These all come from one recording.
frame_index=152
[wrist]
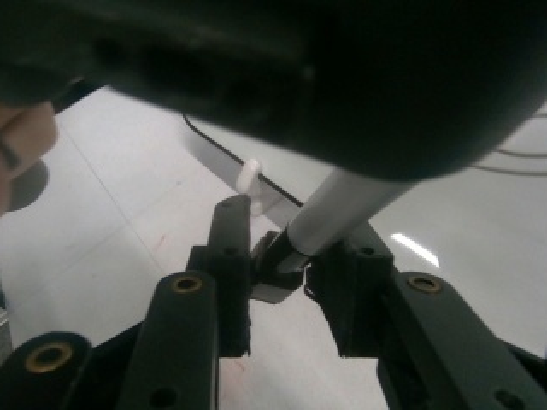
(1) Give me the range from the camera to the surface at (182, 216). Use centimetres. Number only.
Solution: 27.1
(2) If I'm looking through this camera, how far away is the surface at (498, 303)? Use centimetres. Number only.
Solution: 18.7
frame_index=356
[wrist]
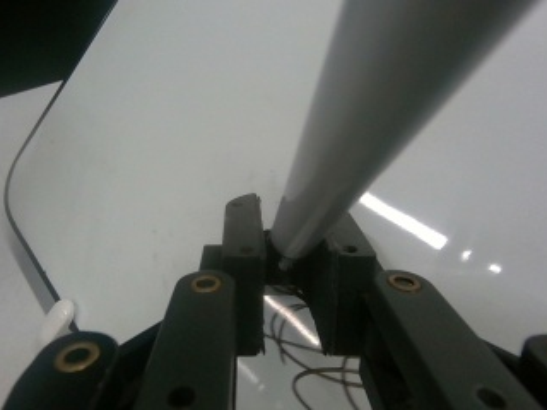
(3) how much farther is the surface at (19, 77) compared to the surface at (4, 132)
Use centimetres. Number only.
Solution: 8.3
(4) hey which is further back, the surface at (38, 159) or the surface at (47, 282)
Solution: surface at (38, 159)
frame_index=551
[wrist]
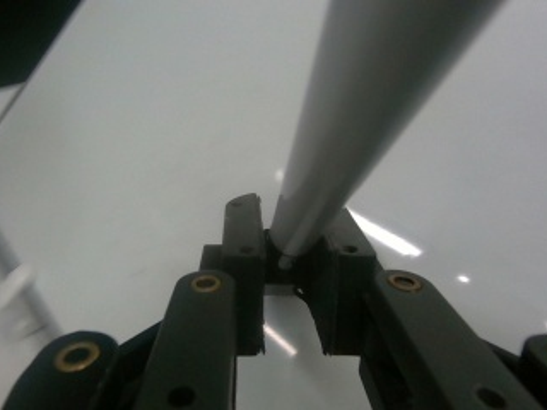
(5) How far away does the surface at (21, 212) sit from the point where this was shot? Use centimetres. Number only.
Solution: 18.7
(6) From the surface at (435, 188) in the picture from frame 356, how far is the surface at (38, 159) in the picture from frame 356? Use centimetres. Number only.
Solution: 20.5
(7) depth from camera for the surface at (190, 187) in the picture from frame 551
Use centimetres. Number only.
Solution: 14.7
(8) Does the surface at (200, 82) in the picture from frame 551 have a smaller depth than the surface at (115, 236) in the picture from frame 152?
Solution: Yes
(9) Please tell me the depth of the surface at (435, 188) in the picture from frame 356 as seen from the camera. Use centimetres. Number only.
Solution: 11.2
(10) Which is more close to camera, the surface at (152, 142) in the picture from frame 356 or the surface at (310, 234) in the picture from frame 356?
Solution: surface at (310, 234) in the picture from frame 356
